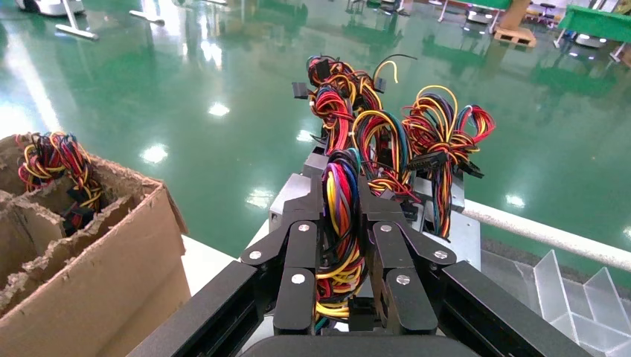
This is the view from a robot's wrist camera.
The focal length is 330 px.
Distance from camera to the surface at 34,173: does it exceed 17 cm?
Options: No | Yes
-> Yes
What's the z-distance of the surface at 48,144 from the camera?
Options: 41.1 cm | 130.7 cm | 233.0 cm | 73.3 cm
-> 41.1 cm
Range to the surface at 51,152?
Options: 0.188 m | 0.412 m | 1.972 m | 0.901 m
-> 0.412 m
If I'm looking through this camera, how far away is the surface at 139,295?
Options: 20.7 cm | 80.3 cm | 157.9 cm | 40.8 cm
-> 40.8 cm
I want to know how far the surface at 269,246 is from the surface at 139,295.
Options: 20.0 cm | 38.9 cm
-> 38.9 cm
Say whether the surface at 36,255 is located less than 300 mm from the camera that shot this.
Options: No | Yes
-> No
